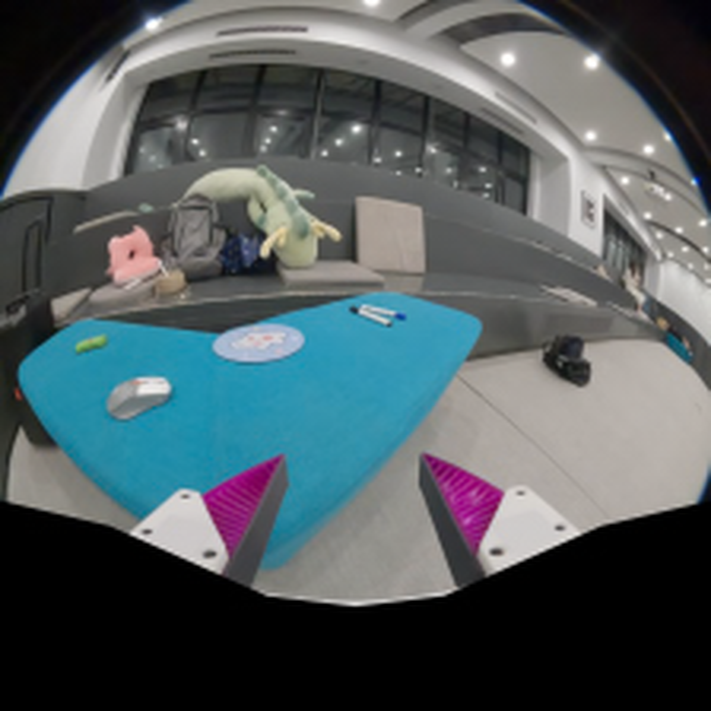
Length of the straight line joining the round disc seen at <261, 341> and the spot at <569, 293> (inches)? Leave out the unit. 127.9
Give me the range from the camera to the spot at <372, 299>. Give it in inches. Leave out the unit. 38.5
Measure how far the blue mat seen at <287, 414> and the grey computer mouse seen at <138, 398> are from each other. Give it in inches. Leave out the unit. 9.4
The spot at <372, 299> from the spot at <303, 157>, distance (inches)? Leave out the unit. 98.0
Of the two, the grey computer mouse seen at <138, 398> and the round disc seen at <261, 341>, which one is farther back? round disc
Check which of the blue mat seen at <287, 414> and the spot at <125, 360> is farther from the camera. spot at <125, 360>
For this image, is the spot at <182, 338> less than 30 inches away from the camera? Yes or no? yes
